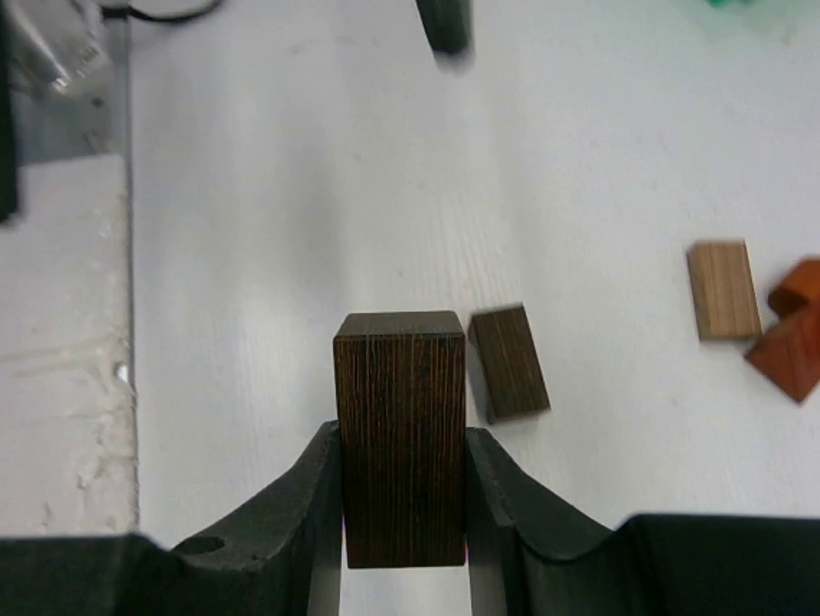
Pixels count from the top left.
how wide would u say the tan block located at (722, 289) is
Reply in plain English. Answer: About 3.5 cm, judging by the image.
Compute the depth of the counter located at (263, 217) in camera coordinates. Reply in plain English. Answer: 35.2 cm from the camera.
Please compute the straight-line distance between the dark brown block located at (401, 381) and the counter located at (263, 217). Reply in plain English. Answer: It's about 25.8 cm.
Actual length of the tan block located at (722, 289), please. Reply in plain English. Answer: It measures roughly 6.1 cm.
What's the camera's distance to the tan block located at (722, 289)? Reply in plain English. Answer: Somewhere near 32.5 cm.
